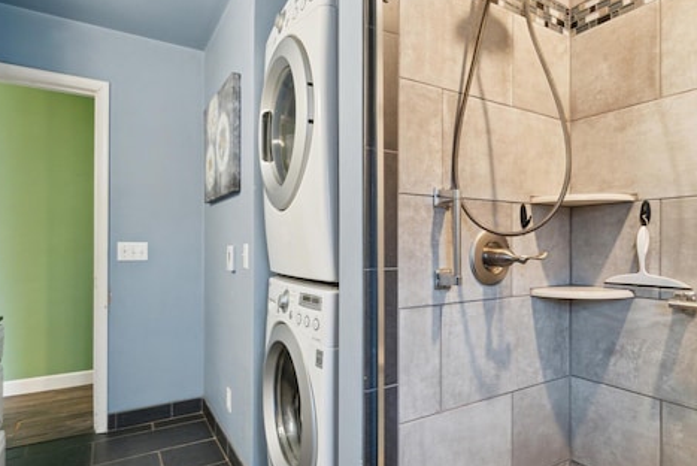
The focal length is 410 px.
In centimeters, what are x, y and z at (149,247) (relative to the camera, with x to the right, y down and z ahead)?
(-125, 10, 277)

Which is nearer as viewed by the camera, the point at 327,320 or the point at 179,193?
the point at 327,320

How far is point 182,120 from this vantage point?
9.46 ft

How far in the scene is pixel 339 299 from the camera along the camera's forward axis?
1.15 m

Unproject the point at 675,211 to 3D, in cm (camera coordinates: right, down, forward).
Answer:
(98, -6, 115)

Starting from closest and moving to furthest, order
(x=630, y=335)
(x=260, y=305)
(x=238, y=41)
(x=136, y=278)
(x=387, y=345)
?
(x=387, y=345)
(x=630, y=335)
(x=260, y=305)
(x=238, y=41)
(x=136, y=278)

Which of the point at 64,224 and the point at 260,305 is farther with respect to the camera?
the point at 64,224

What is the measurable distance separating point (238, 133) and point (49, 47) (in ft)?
4.58

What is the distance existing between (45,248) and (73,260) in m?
0.20

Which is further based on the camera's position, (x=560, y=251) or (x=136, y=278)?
(x=136, y=278)

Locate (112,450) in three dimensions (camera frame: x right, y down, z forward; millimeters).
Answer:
(-1291, 1209, 2323)

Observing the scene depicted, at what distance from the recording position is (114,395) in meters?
2.61

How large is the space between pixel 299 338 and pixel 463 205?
2.20ft

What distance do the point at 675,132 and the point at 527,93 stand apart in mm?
450

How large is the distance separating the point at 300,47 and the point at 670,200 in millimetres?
1257

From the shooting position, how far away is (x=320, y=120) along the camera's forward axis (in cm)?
130

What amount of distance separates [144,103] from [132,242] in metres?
0.88

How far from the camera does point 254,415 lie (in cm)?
179

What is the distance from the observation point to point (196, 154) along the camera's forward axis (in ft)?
9.52

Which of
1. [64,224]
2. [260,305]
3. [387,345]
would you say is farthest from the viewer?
[64,224]

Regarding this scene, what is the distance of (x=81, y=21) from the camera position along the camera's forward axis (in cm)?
268

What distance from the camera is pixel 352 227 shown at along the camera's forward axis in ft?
3.42

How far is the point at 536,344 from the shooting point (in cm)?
132
